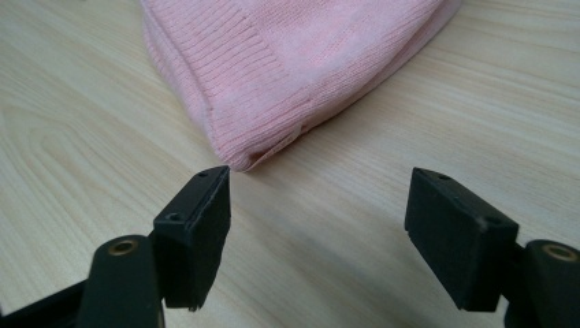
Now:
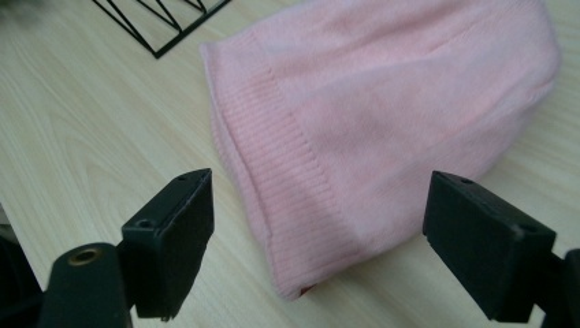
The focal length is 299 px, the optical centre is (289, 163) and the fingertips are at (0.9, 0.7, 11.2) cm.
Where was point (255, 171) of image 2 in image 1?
[191, 58]
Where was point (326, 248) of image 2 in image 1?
[274, 103]
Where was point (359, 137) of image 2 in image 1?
[302, 4]
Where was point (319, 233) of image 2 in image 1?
[266, 95]
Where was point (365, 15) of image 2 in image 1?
out of view
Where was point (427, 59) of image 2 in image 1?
out of view
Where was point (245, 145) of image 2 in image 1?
[179, 34]
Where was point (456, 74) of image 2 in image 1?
out of view
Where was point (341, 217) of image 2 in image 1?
[290, 78]
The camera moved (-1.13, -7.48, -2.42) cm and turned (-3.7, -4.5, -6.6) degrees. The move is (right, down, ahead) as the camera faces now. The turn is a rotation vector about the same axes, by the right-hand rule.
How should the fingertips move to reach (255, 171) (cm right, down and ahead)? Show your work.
In image 1: (191, 58)
Lens distortion: small
Without the rotation = (191, 58) rotated by (3.7, 4.5, 6.6) degrees = (228, 29)
Shift in y = 29 - 171 = -142 px
Pixels from centre = 29 - 163 = -134 px
Depth = (focal length × move down - pixels from centre × move ahead) / shift = (299 × (-7.48) - (-134) × (-2.42)) / (-142) = (-2236.52 - 324.28) / (-142) = -2560.8 / (-142) = 18.0 cm
Right of the camera = (x - centre x) × depth / focal length = (255 - 289) × 18.0 / 299 = -2.0 cm
Down from the camera = (y - centre y) × depth / focal length = (171 - 163) × 18.0 / 299 = 0.5 cm
Offset = (right, down, depth) - fingertips = (-2.0, 0.5, 18.0) - (0.9, 0.7, 11.2) = (-2.9, -0.2, 6.8) cm
Between the fingers? no
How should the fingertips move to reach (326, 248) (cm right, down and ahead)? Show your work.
In image 1: (274, 103)
Lens distortion: small
Without the rotation = (274, 103) rotated by (3.7, 4.5, 6.6) degrees = (306, 83)
Shift in y = 83 - 248 = -165 px
Pixels from centre = 83 - 163 = -80 px
Depth = (focal length × move down - pixels from centre × move ahead) / shift = (299 × (-7.48) - (-80) × (-2.42)) / (-165) = (-2236.52 - 193.6) / (-165) = -2430.12 / (-165) = 14.7 cm
Right of the camera = (x - centre x) × depth / focal length = (326 - 289) × 14.7 / 299 = 1.8 cm
Down from the camera = (y - centre y) × depth / focal length = (248 - 163) × 14.7 / 299 = 4.2 cm
Offset = (right, down, depth) - fingertips = (1.8, 4.2, 14.7) - (0.9, 0.7, 11.2) = (0.9, 3.5, 3.5) cm
Between the fingers? no
